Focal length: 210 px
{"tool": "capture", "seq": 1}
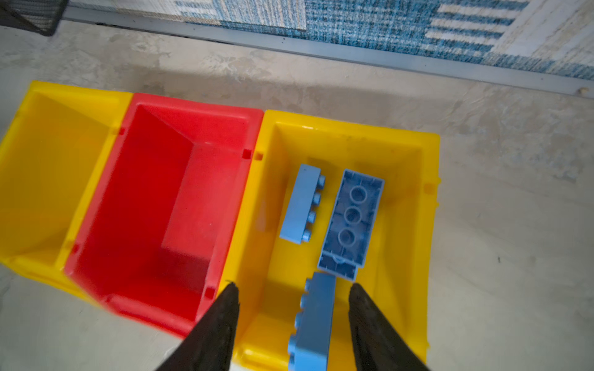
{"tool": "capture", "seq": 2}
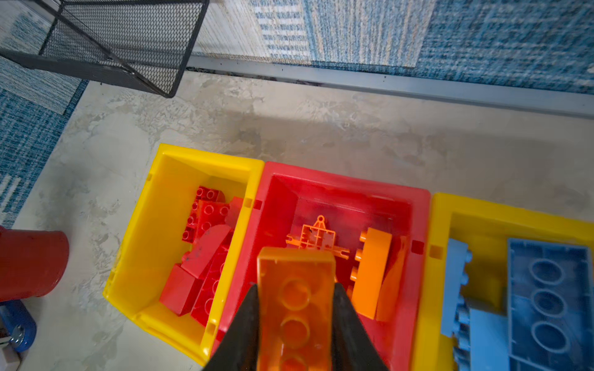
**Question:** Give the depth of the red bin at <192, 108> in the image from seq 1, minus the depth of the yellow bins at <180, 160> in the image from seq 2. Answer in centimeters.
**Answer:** -5.2

